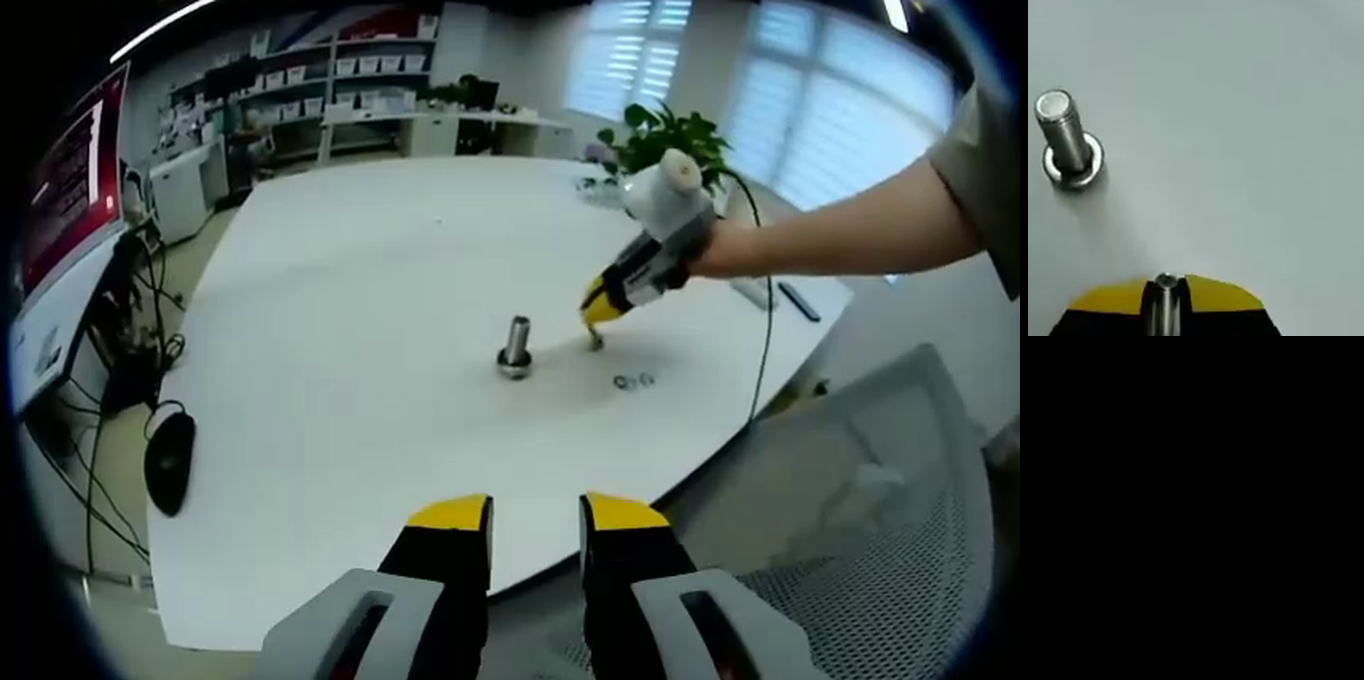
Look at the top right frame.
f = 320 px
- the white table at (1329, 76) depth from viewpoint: 0.26 meters.
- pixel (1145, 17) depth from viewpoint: 0.26 meters.
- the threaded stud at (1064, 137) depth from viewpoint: 0.14 meters.
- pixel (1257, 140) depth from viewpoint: 0.22 meters.
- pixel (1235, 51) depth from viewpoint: 0.25 meters.
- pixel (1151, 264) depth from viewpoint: 0.17 meters.
